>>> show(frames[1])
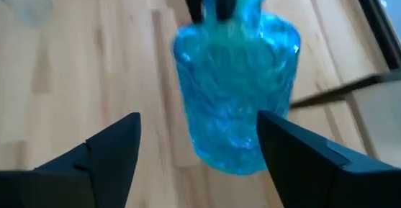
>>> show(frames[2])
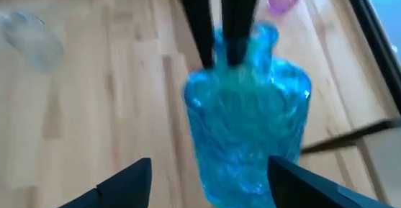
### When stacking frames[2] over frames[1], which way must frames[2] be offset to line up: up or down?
up

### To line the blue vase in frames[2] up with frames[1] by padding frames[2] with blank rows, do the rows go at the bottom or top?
bottom

